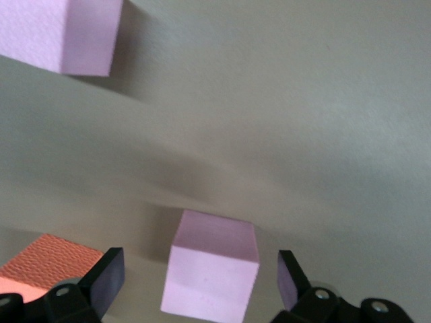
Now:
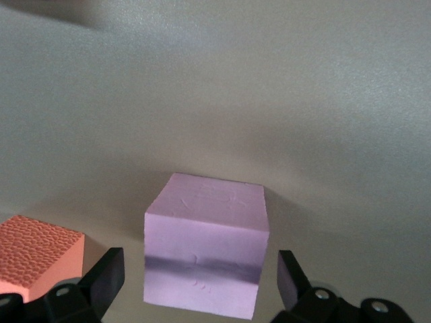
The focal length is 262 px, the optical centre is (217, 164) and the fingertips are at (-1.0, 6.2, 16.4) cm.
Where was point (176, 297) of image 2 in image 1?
[186, 307]
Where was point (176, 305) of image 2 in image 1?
[185, 313]
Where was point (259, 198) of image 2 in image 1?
[251, 235]
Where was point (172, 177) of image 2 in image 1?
[184, 213]
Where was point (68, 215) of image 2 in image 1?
[91, 236]
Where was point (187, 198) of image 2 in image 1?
[199, 233]
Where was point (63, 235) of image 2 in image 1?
[86, 253]
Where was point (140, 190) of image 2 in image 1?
[156, 220]
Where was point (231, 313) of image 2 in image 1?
[226, 321]
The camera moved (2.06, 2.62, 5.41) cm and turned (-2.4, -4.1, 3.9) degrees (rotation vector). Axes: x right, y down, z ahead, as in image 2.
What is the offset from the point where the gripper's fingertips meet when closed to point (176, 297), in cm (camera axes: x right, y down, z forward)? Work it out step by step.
In image 1: (186, 307)
Lens distortion: small
With the camera's turn undone = (186, 307) rotated by (2.4, 4.1, -3.9) degrees = (214, 294)
Disparity in x = 214 - 176 = 38 px
Pixels from centre = 214 - 217 = -3 px
Depth = (focal length · move right - pixels from centre · move ahead) / disparity = (262 · 2.06 - (-3) · 5.41) / 38 = (539.72 - (-16.23)) / 38 = 555.95 / 38 = 14.6 cm
Right of the camera = (x - centre x) · depth / focal length = (176 - 217) · 14.6 / 262 = -2.3 cm
Down from the camera = (y - centre y) · depth / focal length = (297 - 164) · 14.6 / 262 = 7.4 cm
From the fingertips = (right, down, depth) - fingertips = (-2.3, 7.4, 14.6) - (-1.0, 6.2, 16.4) = (-1.3, 1.2, -1.8) cm
Between the fingers? maybe
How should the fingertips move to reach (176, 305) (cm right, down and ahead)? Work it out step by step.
In image 1: (185, 313)
Lens distortion: small
With the camera's turn undone = (185, 313) rotated by (2.4, 4.1, -3.9) degrees = (214, 299)
Disparity in x = 214 - 176 = 38 px
Pixels from centre = 214 - 217 = -3 px
Depth = (focal length · move right - pixels from centre · move ahead) / disparity = (262 · 2.06 - (-3) · 5.41) / 38 = (539.72 - (-16.23)) / 38 = 555.95 / 38 = 14.6 cm
Right of the camera = (x - centre x) · depth / focal length = (176 - 217) · 14.6 / 262 = -2.3 cm
Down from the camera = (y - centre y) · depth / focal length = (305 - 164) · 14.6 / 262 = 7.9 cm
From the fingertips = (right, down, depth) - fingertips = (-2.3, 7.9, 14.6) - (-1.0, 6.2, 16.4) = (-1.3, 1.7, -1.8) cm
Between the fingers? maybe
